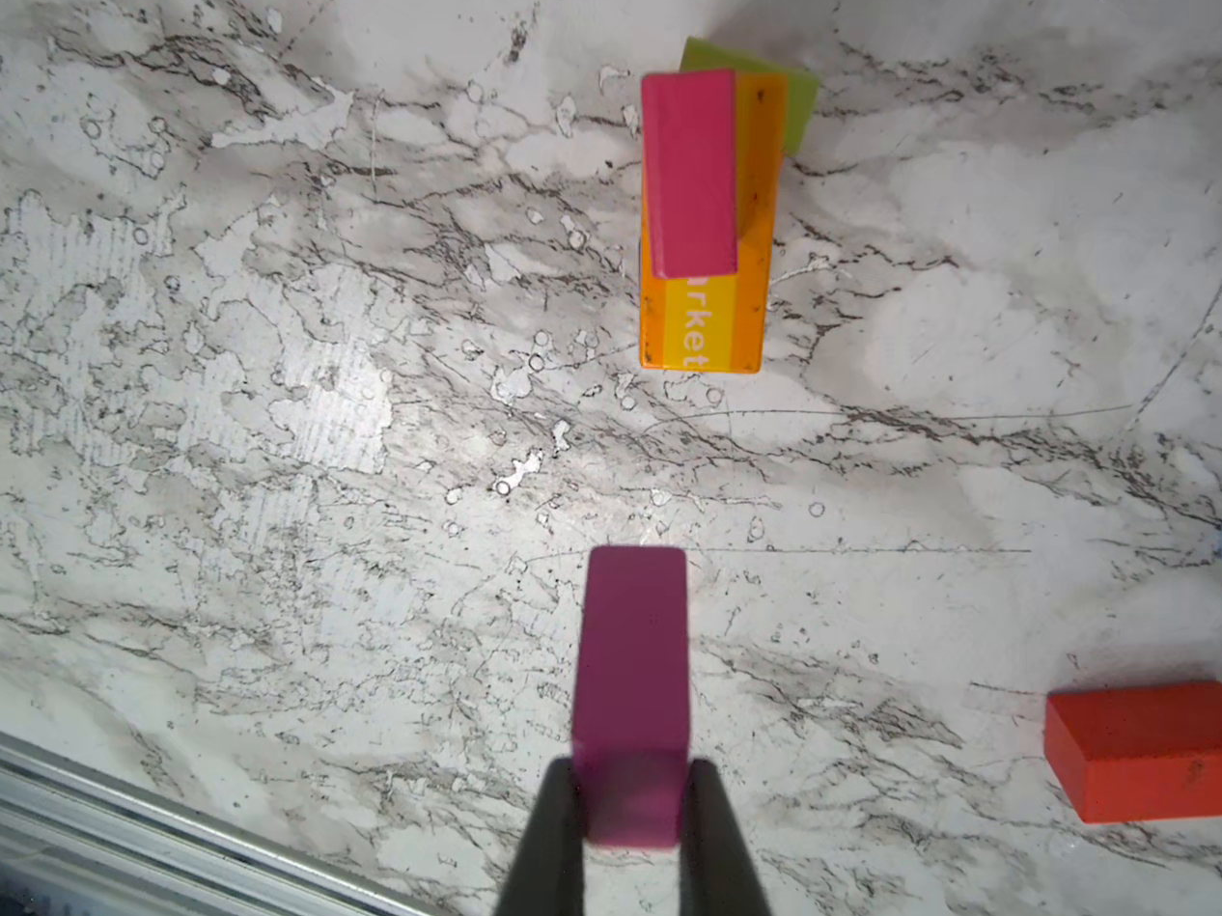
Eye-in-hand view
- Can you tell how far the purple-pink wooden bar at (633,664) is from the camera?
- ~8.6 cm
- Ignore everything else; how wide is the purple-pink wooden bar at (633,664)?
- ~1.5 cm
